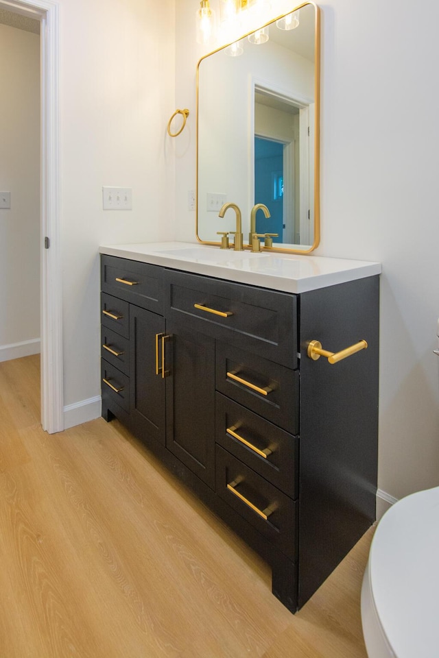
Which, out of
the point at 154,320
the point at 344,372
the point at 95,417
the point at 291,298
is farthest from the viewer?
the point at 95,417

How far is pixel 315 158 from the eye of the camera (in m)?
1.48

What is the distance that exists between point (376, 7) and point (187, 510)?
177 cm

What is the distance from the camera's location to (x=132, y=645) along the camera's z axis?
1021 mm

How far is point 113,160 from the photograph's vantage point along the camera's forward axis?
207 centimetres

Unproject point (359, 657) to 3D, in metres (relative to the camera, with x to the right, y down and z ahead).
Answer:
(0.34, 0.79, 0.99)

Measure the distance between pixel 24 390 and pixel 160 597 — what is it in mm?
1756

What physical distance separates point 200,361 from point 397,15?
120 cm

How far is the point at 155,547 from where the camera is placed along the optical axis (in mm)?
1333

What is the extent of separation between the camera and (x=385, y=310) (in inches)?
52.6

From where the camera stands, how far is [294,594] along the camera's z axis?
1.09m

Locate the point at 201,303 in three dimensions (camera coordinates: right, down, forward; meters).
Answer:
(-0.06, -0.08, 1.33)

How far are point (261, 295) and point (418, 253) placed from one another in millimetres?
532

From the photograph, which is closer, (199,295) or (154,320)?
(199,295)

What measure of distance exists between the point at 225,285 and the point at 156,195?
1288mm

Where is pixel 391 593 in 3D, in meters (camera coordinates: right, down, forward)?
(0.27, 0.41, 0.64)

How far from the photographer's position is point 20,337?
313cm

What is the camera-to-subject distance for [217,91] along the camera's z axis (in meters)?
1.95

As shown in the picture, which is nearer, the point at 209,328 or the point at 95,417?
the point at 209,328

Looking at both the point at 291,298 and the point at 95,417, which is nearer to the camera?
the point at 291,298

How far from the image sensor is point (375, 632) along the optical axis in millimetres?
605

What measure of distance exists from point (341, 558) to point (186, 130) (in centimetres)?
204

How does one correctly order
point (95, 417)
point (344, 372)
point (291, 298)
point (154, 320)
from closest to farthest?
point (291, 298) < point (344, 372) < point (154, 320) < point (95, 417)
